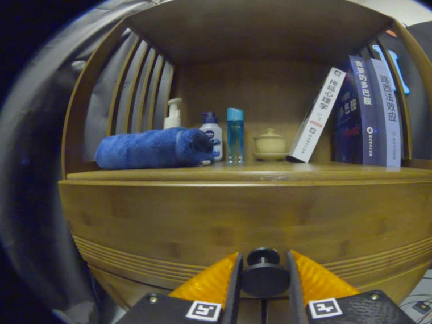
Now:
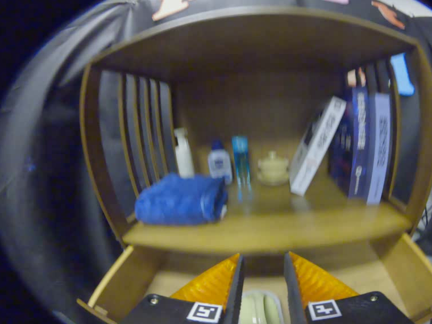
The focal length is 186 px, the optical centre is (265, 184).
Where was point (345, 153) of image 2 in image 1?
[351, 117]
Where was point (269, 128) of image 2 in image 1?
[268, 110]
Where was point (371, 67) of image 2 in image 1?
[364, 48]
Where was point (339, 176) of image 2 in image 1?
[347, 148]
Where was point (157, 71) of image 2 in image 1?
[166, 48]
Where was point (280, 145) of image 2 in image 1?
[279, 126]
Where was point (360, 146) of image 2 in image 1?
[366, 103]
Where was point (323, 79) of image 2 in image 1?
[322, 67]
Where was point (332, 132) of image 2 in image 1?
[334, 95]
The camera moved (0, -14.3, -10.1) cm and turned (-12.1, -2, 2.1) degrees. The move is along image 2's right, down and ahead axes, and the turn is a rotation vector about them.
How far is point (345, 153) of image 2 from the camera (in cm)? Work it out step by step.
Same point in image 1: (351, 117)
Lens distortion: too large to triangulate
Depth ≈ 38.5 cm
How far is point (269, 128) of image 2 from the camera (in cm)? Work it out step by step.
Same point in image 1: (268, 110)
Lens distortion: too large to triangulate
Depth ≈ 52.0 cm
